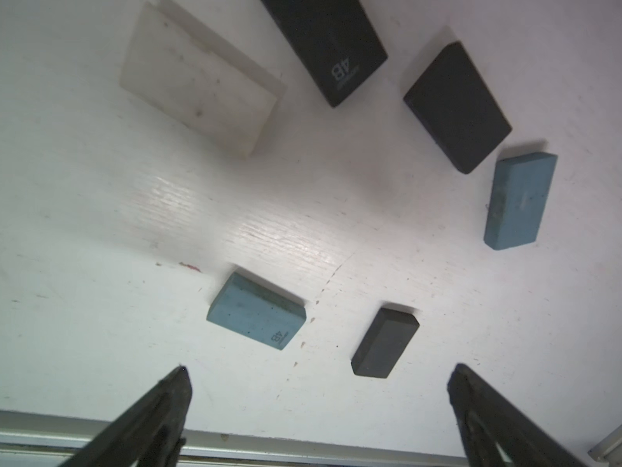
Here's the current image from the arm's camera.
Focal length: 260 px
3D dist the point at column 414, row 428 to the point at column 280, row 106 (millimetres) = 257
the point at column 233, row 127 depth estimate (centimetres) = 9
